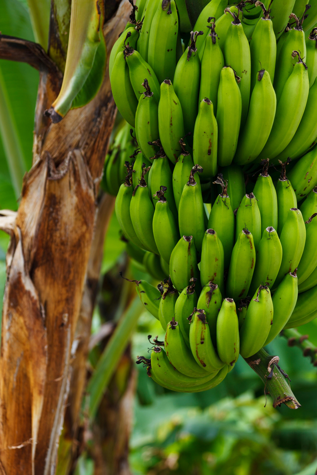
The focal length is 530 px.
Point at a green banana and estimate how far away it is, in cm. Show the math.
Pixel: (239, 60)
Edges: (227, 8), (244, 124)
Size in the image = sqrt((244 - 227)^2 + (124 - 8)^2) = 117 px
Physical size: about 13.8 cm
Depth = focal length * physical size / size in the image = 530 * 13.8 / 117 = 62.5 cm
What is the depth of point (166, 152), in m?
0.662
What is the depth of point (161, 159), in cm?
65.5
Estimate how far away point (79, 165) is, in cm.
81.1
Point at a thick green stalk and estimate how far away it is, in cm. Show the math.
Pixel: (111, 356)
Edges: (90, 417), (138, 297)
Size in the image = sqrt((138 - 90)^2 + (417 - 297)^2) = 129 px
Physical size: about 28.4 cm
Depth = focal length * physical size / size in the image = 530 * 28.4 / 129 = 116.7 cm
